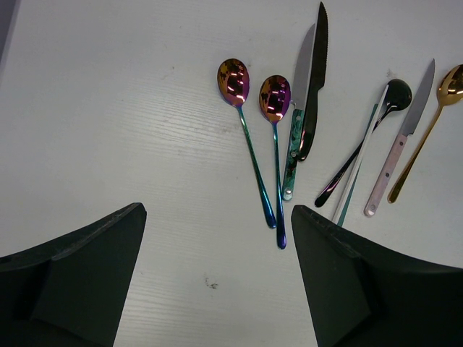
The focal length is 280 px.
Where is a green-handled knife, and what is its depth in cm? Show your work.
Location: (302, 64)
Endpoints: (286, 200), (306, 32)
Size in pixels = sqrt((306 - 286)^2 + (200 - 32)^2) = 169 px
Real size ≈ 21.8 cm
Depth = focal length * real size / size in pixels = 280 * 21.8 / 169 = 36.1 cm
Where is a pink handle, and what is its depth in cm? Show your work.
Location: (378, 191)
Endpoints: (368, 215), (402, 134)
Size in pixels = sqrt((402 - 368)^2 + (215 - 134)^2) = 88 px
Real size ≈ 11.5 cm
Depth = focal length * real size / size in pixels = 280 * 11.5 / 88 = 36.6 cm
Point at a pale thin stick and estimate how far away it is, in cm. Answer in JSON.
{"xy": [354, 171], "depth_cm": 34.8}
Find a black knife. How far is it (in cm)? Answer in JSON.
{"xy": [320, 43], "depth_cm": 36.2}
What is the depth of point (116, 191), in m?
0.325
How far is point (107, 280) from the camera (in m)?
0.106
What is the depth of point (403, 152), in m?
0.364
